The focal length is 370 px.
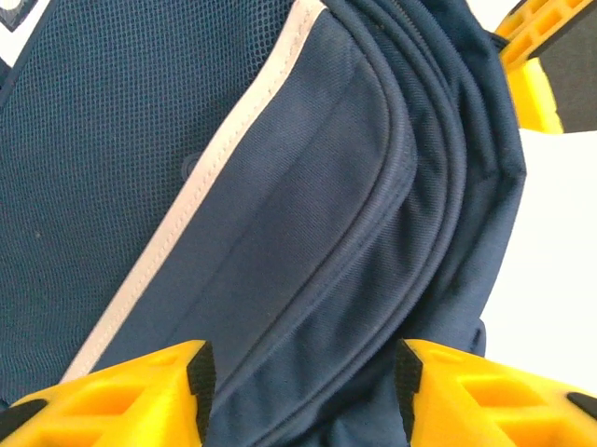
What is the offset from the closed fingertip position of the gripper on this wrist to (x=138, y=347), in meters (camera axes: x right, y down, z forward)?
(-0.072, 0.020, 0.066)

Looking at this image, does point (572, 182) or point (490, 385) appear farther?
point (572, 182)

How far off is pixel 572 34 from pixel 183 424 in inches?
6.34

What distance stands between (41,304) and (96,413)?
0.408 ft

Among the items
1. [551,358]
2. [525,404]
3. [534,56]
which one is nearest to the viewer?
[525,404]

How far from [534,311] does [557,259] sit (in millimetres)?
41

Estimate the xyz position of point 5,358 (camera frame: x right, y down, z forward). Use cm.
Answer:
(-13.2, 6.1, 16.3)

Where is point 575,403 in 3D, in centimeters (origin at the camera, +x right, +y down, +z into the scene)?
(4.6, 3.0, 6.1)

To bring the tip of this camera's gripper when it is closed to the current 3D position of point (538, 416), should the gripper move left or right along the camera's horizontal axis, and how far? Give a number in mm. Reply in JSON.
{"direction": "right", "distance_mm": 37}

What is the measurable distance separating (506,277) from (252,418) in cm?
19.6

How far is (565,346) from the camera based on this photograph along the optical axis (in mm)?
258

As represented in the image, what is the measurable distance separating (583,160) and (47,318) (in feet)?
1.140

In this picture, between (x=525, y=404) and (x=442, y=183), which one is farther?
(x=442, y=183)

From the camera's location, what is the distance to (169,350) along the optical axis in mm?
85

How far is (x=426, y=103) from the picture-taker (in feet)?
0.443

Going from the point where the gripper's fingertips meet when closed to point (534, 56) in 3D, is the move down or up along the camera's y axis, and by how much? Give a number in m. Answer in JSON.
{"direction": "up", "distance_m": 0.095}

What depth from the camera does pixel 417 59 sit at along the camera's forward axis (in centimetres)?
13.3

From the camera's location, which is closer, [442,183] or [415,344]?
[415,344]

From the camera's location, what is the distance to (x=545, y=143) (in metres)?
0.262

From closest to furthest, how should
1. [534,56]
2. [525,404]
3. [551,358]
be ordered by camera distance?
[525,404]
[534,56]
[551,358]

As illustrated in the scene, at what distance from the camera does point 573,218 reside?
10.32 inches

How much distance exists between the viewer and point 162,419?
6.3 cm

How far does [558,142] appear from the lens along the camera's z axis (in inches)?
10.36

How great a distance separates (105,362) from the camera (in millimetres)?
160

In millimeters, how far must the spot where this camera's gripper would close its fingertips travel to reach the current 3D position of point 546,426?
52

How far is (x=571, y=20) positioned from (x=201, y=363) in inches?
6.21

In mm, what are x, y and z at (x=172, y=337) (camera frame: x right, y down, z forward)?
(-55, 50, 158)
